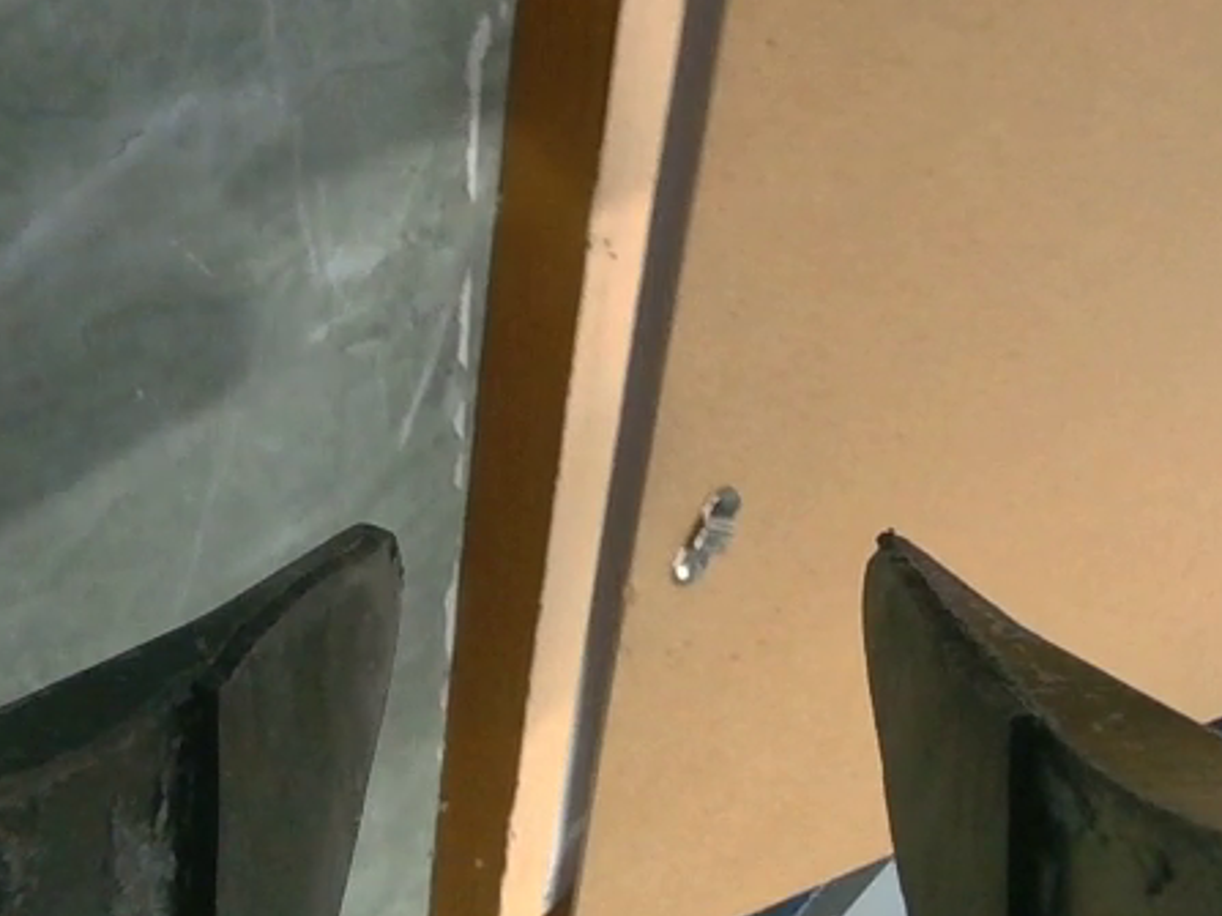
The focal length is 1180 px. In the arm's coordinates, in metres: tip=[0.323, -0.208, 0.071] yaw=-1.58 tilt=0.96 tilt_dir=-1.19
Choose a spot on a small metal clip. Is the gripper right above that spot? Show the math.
Small metal clip: at (714, 526)
Where the gripper would land: (329, 397)
Offset right in the image ≈ 0.063 m
Offset up in the image ≈ -0.050 m
Image right, in the arm's axes = (cos(yaw), sin(yaw)) = (cos(-1.58), sin(-1.58)) = (-0.009, -1.000)
Image up, in the arm's axes = (-sin(yaw), cos(yaw)) = (1.000, -0.009)
Move = offset right * image right + offset up * image up = 0.063 * (-0.009, -1.000) + (-0.050) * (1.000, -0.009) = (-0.051, -0.063) m
Target = tip + move = (0.323, -0.208) + (-0.051, -0.063) = (0.272, -0.271) m
Distance to move = sqrt((-0.051)^2 + (-0.063)^2) = 0.081 m
Lined up (within 0.02 m)? 0.081 >= 0.02, so no
